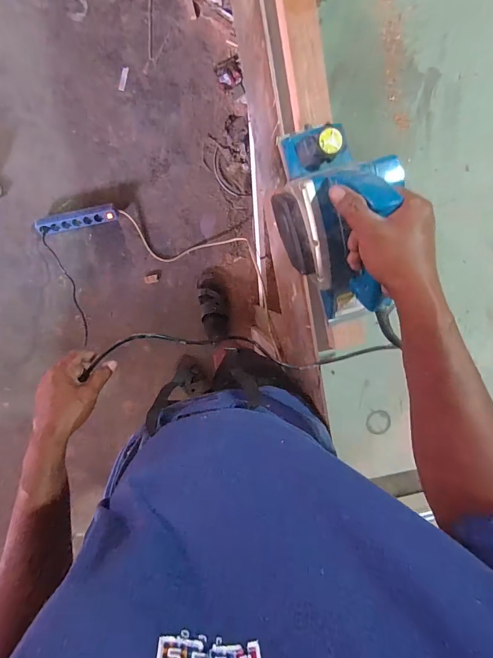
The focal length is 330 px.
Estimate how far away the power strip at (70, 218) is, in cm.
125.8
